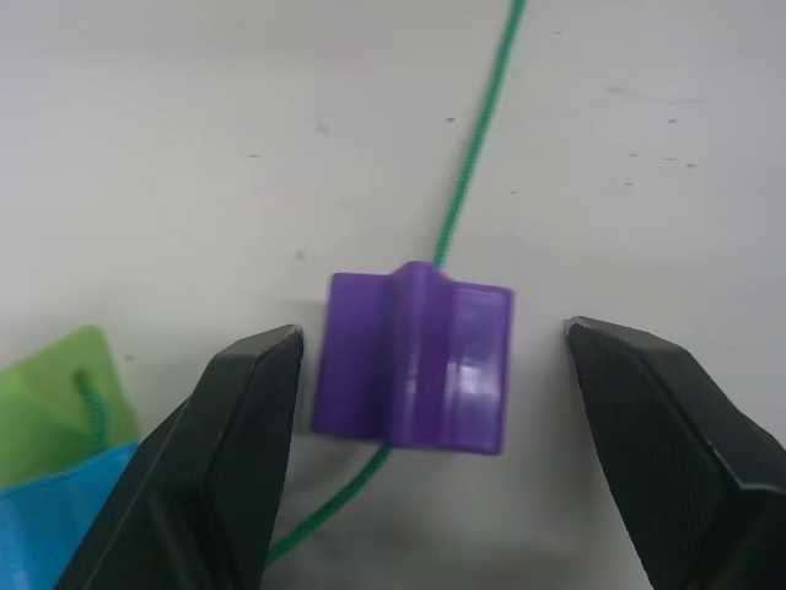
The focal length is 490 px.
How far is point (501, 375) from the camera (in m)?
0.08
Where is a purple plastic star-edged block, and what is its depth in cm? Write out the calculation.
Position in the image: (413, 371)
Opposite edges: (406, 446), (421, 262)
Apparent size = √((421 - 406)² + (446 - 262)²) = 185 px
Physical size ≈ 2.9 cm
Depth = focal length × physical size / apparent size = 490 × 2.9 / 185 = 7.7 cm
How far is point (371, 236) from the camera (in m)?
0.11
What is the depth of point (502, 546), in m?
0.09
